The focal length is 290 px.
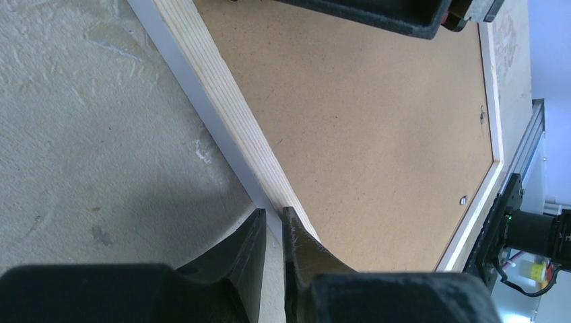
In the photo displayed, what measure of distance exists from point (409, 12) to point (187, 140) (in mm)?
103

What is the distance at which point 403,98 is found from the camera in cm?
23.3

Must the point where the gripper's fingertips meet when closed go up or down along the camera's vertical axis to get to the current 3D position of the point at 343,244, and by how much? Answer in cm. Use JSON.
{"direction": "down", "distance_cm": 3.1}

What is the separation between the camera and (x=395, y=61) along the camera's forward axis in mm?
220

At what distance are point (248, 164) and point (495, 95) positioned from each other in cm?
35.7

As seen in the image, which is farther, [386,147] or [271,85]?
[386,147]

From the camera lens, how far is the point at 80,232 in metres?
0.111

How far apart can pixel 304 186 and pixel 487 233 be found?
40.7 centimetres

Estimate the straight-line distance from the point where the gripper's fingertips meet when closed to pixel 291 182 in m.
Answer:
0.025

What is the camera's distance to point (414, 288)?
3.1 cm

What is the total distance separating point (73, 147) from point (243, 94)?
7.3 centimetres

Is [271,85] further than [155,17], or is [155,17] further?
[271,85]

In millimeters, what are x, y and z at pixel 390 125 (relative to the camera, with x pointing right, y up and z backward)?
(78, 30, -224)

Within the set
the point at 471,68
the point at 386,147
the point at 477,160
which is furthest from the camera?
the point at 477,160

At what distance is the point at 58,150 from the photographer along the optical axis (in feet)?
0.342

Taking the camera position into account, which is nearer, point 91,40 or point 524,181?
point 91,40

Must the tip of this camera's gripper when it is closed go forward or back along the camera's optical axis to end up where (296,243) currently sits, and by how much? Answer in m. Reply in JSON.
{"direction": "back", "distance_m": 0.055}

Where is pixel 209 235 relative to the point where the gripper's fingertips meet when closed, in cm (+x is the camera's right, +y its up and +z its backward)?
(-3.3, -1.1, 0.2)

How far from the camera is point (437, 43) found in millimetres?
261

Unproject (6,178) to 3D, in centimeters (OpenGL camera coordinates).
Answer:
(-9.5, -0.5, -9.6)

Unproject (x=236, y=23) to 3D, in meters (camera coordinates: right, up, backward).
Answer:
(-0.025, 0.067, -0.136)

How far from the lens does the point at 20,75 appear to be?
0.096 metres

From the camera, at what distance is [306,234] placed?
4.05 inches

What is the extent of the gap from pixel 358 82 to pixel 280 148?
0.078m

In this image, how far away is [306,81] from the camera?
0.545 ft

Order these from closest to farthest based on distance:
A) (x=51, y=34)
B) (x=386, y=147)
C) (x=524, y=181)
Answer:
(x=51, y=34)
(x=386, y=147)
(x=524, y=181)

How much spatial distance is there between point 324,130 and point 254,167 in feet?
0.198
